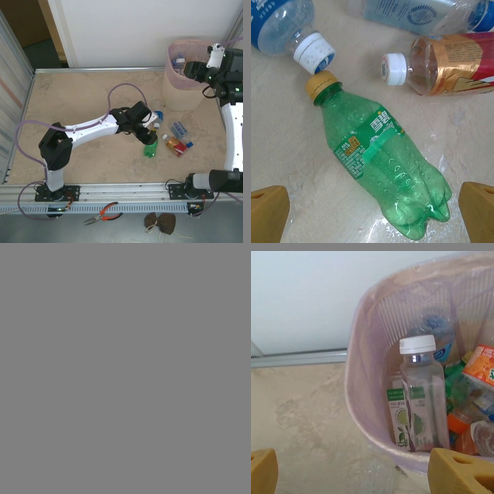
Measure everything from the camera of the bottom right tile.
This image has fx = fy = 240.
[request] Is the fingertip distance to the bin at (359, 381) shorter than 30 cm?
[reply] yes
